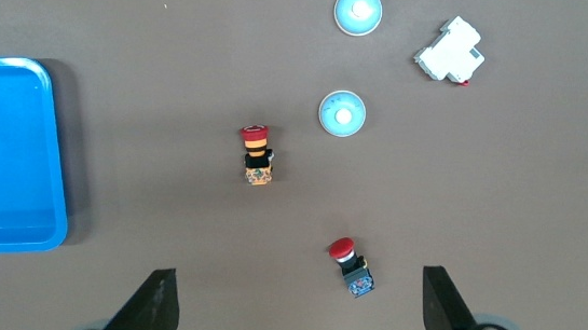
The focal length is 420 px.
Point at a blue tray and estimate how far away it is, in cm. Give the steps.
Pixel: (21, 183)
Edge pixels: (23, 58), (23, 251)
Size in the image = 251 − 58 = 193 px
Actual size ≈ 26.4 cm
Depth = focal length × actual size ÷ size in the image = 420 × 26.4 ÷ 193 = 57.5 cm
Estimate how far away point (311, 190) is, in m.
0.60
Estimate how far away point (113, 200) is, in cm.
59.3
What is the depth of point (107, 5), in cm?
55.5
